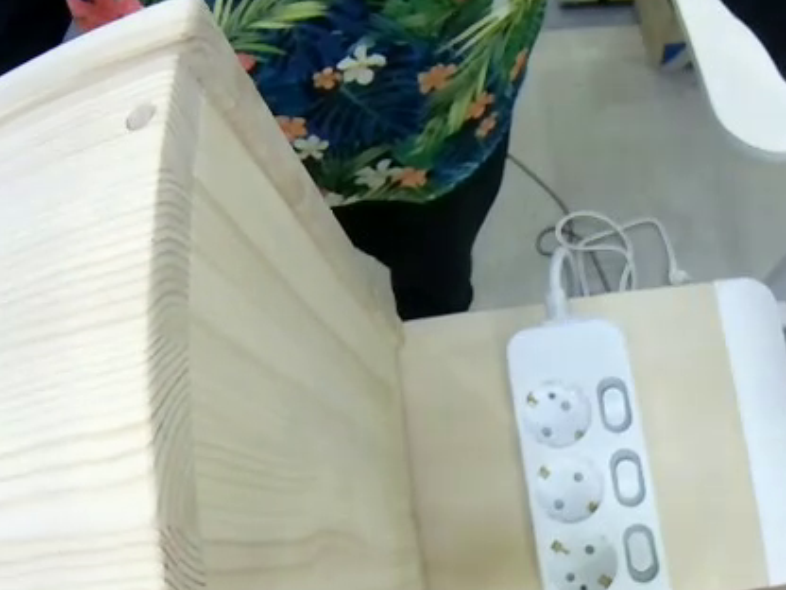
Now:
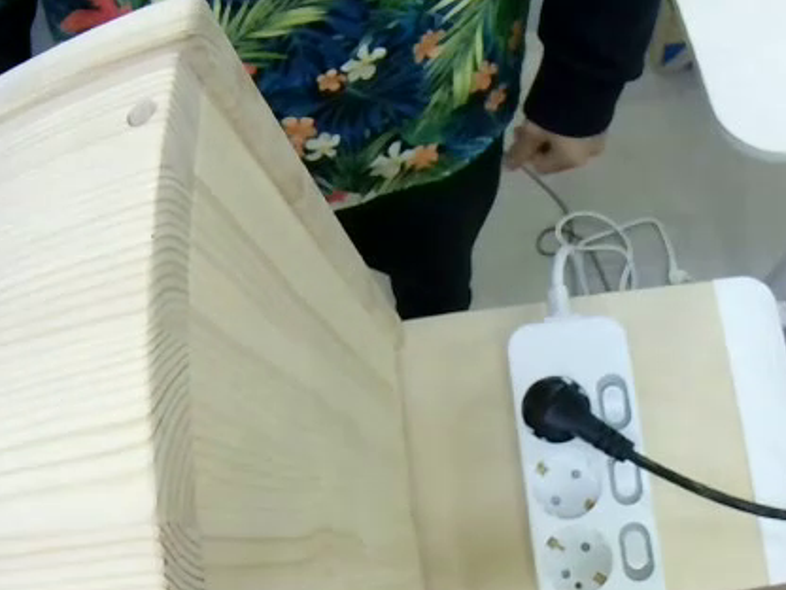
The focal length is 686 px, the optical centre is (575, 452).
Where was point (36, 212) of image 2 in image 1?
[36, 215]
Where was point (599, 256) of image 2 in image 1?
[599, 256]
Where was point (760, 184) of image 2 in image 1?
[760, 184]
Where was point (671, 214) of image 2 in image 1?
[671, 214]
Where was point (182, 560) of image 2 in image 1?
[183, 565]
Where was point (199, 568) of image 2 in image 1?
[200, 572]
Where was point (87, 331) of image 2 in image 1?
[87, 335]
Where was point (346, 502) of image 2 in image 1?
[347, 504]
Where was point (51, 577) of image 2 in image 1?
[52, 582]
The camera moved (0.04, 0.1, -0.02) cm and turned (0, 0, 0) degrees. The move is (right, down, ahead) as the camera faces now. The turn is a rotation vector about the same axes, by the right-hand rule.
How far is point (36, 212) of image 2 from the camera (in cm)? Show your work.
In image 1: (36, 215)
Lens distortion: too large to triangulate
Depth by eye ≈ 12.5 cm
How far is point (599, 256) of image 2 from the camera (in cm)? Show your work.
In image 1: (599, 256)
Lens distortion: small
Without the rotation = (599, 256) rotated by (0, 0, 0) degrees = (599, 256)
Shift in x = 599 - 599 = 0 px, too small to triangulate
Depth by eye ≈ 142.5 cm
